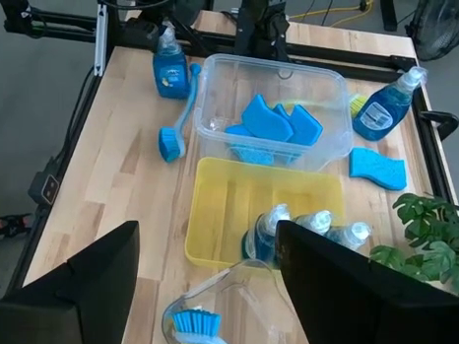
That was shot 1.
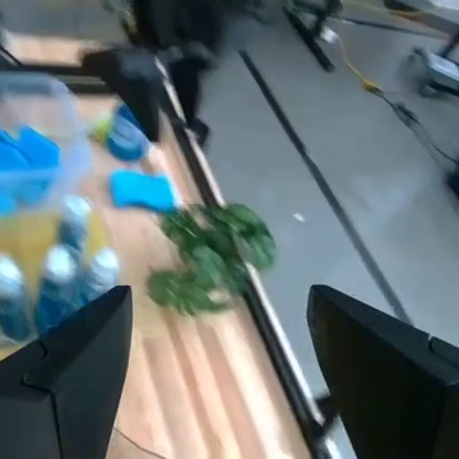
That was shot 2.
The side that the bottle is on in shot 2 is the left.
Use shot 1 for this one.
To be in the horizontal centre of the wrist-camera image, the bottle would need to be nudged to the left.
